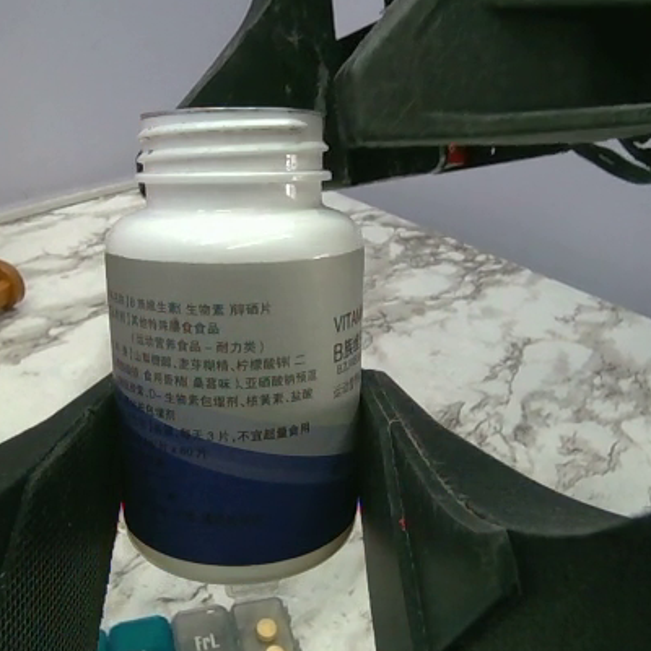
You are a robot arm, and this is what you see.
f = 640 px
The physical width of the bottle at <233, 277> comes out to 2 inches.
